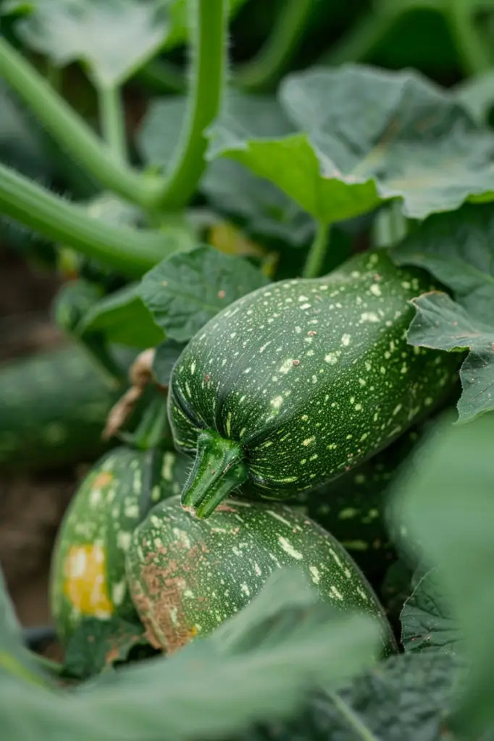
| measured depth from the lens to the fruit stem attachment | 26.2 in. |
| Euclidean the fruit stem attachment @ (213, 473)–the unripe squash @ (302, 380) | 2.9 in. |
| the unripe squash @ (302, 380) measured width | 4.6 in. |
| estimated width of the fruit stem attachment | 1.1 in. |
